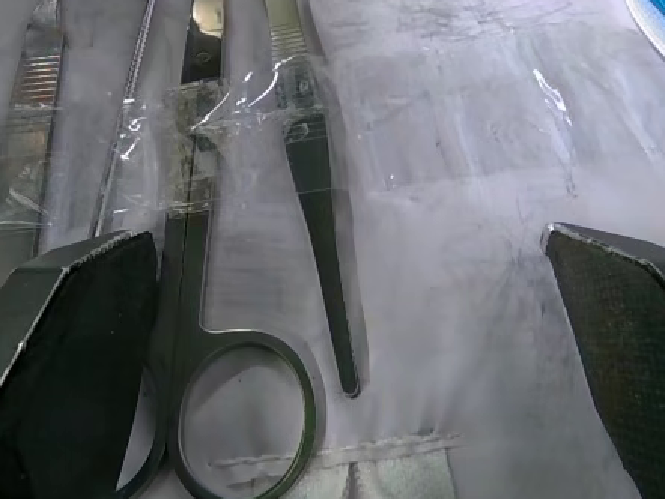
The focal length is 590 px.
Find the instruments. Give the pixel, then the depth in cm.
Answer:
(203, 155), 11.2 cm

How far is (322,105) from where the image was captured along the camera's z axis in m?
0.116

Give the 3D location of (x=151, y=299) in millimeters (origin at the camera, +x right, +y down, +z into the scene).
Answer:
(-29, 8, 93)

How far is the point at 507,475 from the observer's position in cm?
8.6

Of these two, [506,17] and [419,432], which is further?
[506,17]

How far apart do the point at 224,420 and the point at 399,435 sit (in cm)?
2.6

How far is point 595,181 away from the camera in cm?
10.7

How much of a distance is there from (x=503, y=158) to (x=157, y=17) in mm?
83

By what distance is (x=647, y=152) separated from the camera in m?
0.109

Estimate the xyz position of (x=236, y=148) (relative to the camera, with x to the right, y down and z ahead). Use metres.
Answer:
(-0.018, -0.020, 0.112)

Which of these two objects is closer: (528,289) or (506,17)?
(528,289)

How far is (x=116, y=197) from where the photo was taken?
0.354 feet

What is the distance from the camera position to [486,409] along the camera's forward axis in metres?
0.090

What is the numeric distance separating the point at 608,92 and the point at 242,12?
3.06 inches

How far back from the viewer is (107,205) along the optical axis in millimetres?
107

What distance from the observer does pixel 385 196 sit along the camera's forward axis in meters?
0.107
